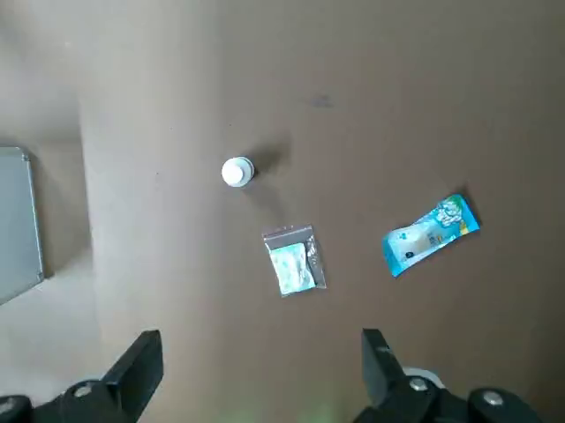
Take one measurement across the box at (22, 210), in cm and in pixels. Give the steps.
Physical size ≈ 24.8 cm
Edge pixels: (22, 147), (22, 293)
Apparent size = 293 − 147 = 146 px
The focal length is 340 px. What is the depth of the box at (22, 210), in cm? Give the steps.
Depth = focal length × physical size / apparent size = 340 × 24.8 / 146 = 57.8 cm
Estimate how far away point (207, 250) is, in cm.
62.4
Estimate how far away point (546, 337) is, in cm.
64.9
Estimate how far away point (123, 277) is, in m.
0.636
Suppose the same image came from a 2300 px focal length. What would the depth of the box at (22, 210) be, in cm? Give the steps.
Depth = focal length × physical size / apparent size = 2300 × 24.8 / 146 = 390.7 cm
